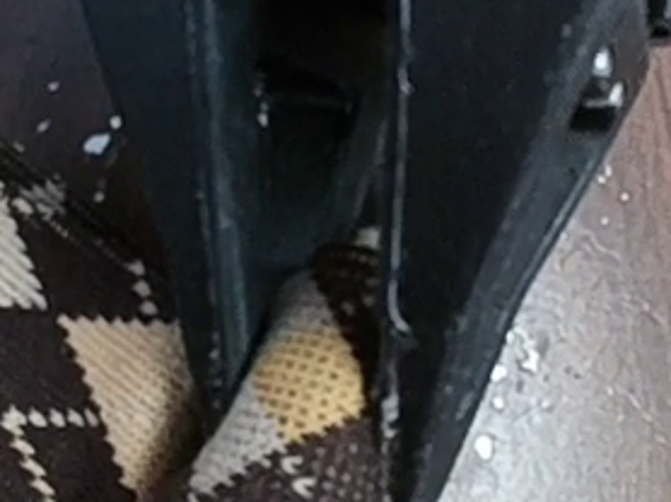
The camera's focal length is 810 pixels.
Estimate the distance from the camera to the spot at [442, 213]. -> About 8.3 cm.
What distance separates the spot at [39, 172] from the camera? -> About 13.2 cm.
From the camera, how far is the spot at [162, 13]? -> About 9.0 cm.
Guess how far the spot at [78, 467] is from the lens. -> About 11.3 cm.
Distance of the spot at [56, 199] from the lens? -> About 13.0 cm.
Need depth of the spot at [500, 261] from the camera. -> About 8.4 cm.
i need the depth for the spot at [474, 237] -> About 8.3 cm.
